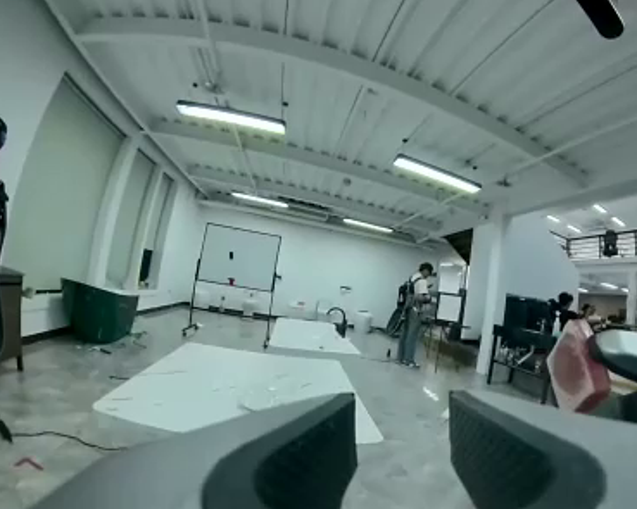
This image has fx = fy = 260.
How far into the scene is point (192, 95), counting from the camera?
It's roughly 2.95m from the lens.
Can you estimate how far point (192, 95) is from point (263, 62)?
Around 1.24m, point to point.
Checking: how far is point (340, 249) from point (296, 43)?
4.16m
camera to point (296, 43) distance pls
Its depth is about 1.85m.
depth of point (484, 342)
Roughly 3.48m from the viewpoint.
Point (484, 342) to point (473, 213), how far?
2.29m
How far is point (263, 62) from where the picture was taken?
Looks like 2.23m.
Report the depth value at point (586, 382).
That's 0.10m.
